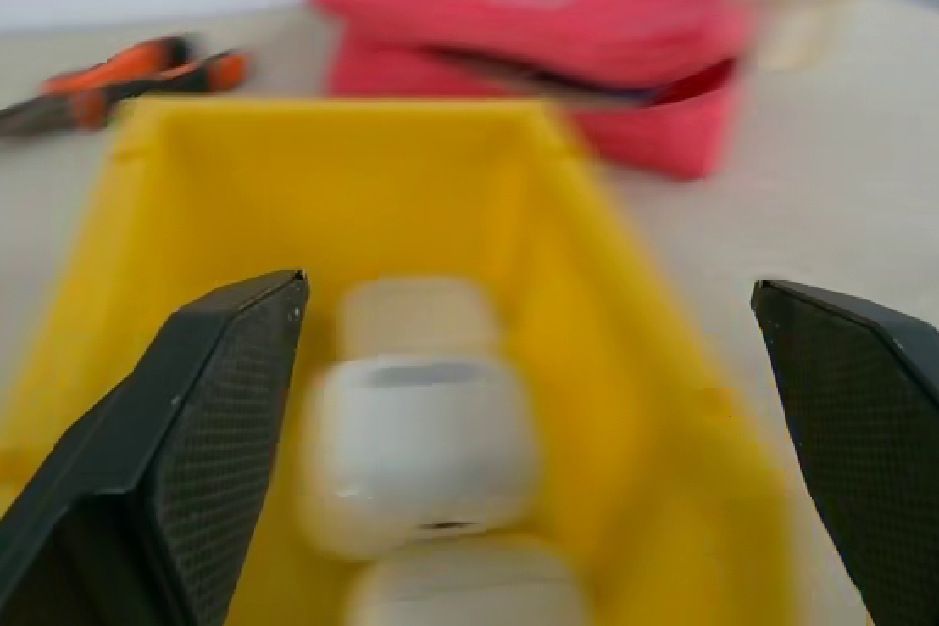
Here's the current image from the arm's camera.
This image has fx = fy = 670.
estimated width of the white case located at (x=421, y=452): 2.4 in
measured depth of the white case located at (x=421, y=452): 6.5 in
